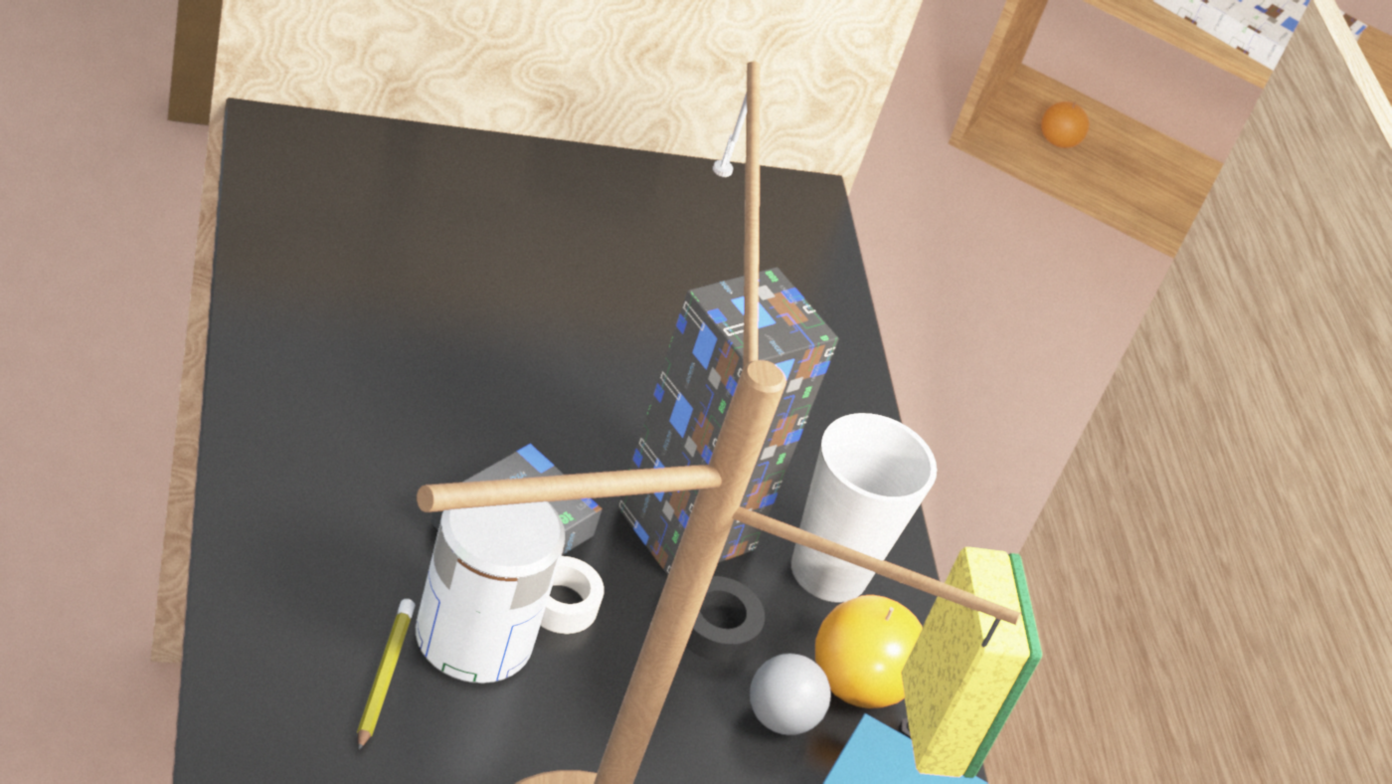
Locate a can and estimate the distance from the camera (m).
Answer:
(488,589), 1.254 m

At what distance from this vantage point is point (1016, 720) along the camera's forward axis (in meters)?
2.160

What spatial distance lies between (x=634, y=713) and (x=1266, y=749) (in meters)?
0.750

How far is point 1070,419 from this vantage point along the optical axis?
2746 mm

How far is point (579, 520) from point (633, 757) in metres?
0.279

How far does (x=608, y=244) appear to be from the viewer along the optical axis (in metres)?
1.647

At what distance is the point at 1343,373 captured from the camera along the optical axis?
1627mm

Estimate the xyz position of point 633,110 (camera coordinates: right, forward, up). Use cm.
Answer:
(-5.0, 171.2, 22.5)

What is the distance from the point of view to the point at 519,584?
4.115 feet

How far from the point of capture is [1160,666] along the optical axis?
1.870 m

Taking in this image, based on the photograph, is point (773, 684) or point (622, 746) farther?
point (773, 684)

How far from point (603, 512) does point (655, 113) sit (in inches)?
16.07

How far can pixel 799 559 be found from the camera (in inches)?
56.48

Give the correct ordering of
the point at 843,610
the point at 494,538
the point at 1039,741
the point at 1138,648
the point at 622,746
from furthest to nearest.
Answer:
the point at 1039,741
the point at 1138,648
the point at 843,610
the point at 494,538
the point at 622,746

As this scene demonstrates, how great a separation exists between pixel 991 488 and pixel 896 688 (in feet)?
4.254

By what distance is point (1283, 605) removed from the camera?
1.680 meters

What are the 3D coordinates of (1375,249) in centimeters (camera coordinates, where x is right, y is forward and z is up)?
(50.8, 160.1, 10.7)
